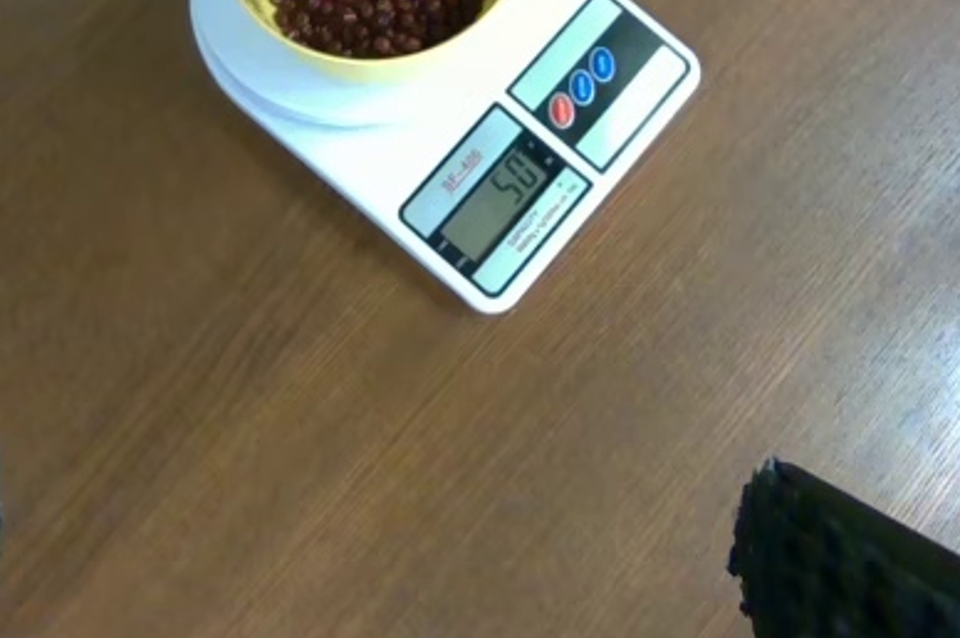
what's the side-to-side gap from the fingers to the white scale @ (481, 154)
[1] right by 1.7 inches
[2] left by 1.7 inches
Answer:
[1]
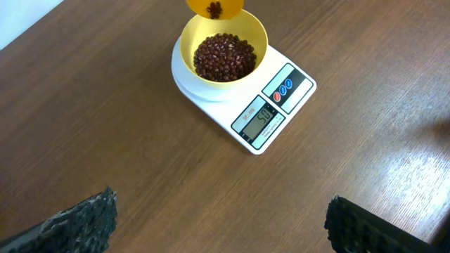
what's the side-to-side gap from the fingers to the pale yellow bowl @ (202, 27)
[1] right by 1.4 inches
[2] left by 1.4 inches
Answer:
[2]
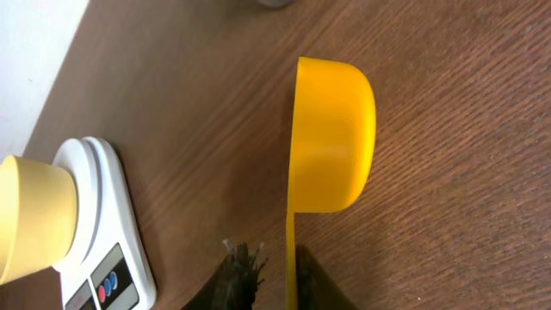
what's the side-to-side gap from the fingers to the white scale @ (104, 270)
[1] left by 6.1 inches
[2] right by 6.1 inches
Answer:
[1]
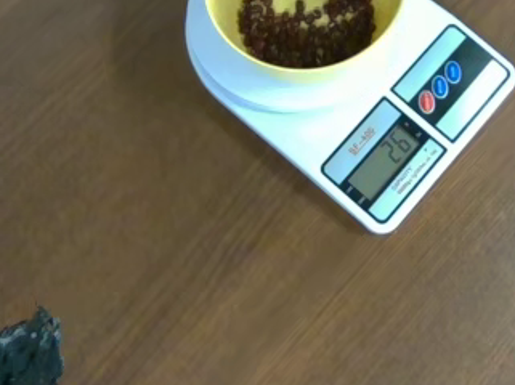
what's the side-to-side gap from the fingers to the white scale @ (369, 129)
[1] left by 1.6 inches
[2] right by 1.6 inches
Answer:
[2]
